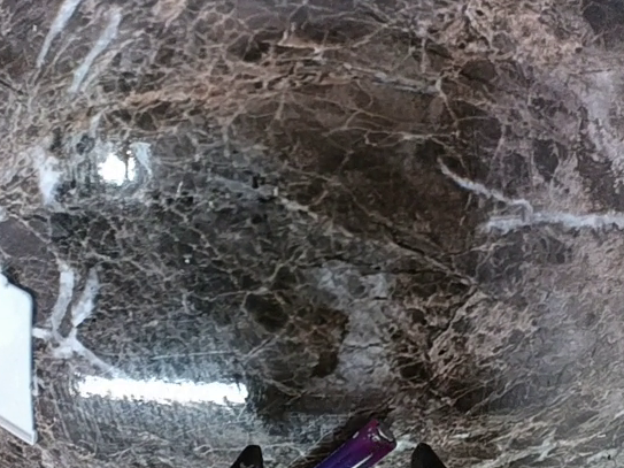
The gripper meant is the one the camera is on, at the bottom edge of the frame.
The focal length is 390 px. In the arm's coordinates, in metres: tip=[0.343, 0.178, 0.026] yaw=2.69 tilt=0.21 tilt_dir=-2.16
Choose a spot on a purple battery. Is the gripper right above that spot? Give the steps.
Purple battery: pixel (337, 467)
Where the gripper would land: (336, 452)
Offset right in the picture ≈ 0.000 m
Offset up in the picture ≈ -0.004 m
Picture right, in the arm's axes = (cos(yaw), sin(yaw)) = (cos(2.69), sin(2.69)) = (-0.900, 0.436)
Picture up, in the arm's axes = (-sin(yaw), cos(yaw)) = (-0.436, -0.900)
Move = offset right × picture right + offset up × picture up = 0.000 × (-0.900, 0.436) + (-0.004) × (-0.436, -0.900) = (0.002, 0.004) m
Goal = tip + move = (0.343, 0.178) + (0.002, 0.004) = (0.345, 0.182) m
Distance to move = √(0.002² + 0.004²) = 0.004 m
Lined up (within 0.02 m)? 0.004 < 0.02, so yes
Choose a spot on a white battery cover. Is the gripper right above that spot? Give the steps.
White battery cover: pixel (7, 357)
Where the gripper would land: (336, 452)
Offset right in the picture ≈ -0.110 m
Offset up in the picture ≈ 0.020 m
Picture right, in the arm's axes = (cos(yaw), sin(yaw)) = (cos(2.69), sin(2.69)) = (-0.900, 0.436)
Picture up, in the arm's axes = (-sin(yaw), cos(yaw)) = (-0.436, -0.900)
Move = offset right × picture right + offset up × picture up = -0.110 × (-0.900, 0.436) + 0.020 × (-0.436, -0.900) = (0.090, -0.066) m
Goal = tip + move = (0.343, 0.178) + (0.090, -0.066) = (0.433, 0.112) m
Distance to move = √(0.090² + (-0.066)²) = 0.112 m
Lined up (within 0.02 m)? 0.112 ≥ 0.02, so no
